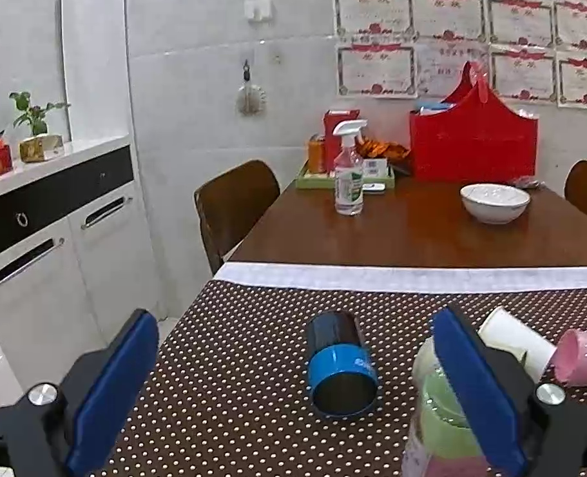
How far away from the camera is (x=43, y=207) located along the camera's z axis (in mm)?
1060

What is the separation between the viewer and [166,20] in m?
1.325

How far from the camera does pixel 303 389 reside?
0.420 m

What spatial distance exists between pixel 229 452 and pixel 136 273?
1393 mm

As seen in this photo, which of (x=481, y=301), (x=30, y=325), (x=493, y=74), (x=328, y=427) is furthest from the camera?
(x=493, y=74)

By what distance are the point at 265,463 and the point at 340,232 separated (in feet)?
1.888

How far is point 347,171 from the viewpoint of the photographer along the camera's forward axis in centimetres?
90.3

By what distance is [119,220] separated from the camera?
4.848 ft

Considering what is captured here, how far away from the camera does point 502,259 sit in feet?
2.168

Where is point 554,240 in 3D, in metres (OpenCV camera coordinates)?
(0.550, 0.015, 0.708)

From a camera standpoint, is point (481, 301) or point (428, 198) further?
point (428, 198)

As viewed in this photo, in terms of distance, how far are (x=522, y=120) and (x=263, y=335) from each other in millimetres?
1040

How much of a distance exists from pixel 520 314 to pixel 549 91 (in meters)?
1.101

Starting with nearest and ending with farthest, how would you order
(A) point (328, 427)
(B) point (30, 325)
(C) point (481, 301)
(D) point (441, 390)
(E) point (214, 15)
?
(D) point (441, 390)
(A) point (328, 427)
(C) point (481, 301)
(B) point (30, 325)
(E) point (214, 15)

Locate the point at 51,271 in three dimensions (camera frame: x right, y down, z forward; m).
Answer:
(-0.775, 0.118, 1.106)

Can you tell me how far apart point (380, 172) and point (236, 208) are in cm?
47.9

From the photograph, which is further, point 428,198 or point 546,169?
point 546,169

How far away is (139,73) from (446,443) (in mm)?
1624

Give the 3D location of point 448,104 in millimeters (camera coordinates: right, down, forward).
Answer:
(520, -441, 1197)

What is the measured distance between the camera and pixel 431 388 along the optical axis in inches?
9.15

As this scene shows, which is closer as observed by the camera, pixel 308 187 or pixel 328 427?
pixel 328 427

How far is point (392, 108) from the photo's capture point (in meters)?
1.308

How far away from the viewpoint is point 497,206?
0.783 metres
